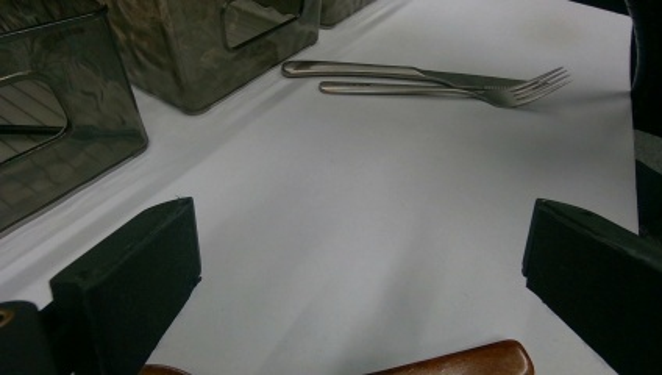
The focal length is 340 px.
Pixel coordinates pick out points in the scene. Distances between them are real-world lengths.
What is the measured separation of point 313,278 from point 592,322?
0.357 ft

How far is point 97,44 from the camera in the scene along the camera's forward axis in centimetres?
14.8

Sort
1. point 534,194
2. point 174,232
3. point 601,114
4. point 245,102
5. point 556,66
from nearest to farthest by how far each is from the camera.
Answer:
point 174,232
point 534,194
point 245,102
point 601,114
point 556,66

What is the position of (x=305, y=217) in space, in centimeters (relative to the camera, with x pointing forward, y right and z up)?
(17.8, -1.4, -1.6)

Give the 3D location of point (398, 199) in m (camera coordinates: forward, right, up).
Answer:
(0.194, 0.039, -0.006)

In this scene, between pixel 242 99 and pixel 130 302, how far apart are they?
0.199m

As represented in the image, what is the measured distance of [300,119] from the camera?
232mm

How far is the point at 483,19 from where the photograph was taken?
0.392 metres

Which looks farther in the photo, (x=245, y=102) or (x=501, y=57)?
(x=501, y=57)

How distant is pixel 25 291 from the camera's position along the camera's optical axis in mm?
138

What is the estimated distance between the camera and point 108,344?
0.056 metres

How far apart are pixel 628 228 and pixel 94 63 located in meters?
0.296

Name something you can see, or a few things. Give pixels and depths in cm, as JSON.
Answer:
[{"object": "fork", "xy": [469, 91], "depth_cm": 27.0}]

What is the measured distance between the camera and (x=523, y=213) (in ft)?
0.648

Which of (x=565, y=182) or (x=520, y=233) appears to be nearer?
(x=520, y=233)

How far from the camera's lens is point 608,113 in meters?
0.281

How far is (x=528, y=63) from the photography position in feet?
1.073

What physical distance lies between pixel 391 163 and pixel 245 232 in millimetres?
99
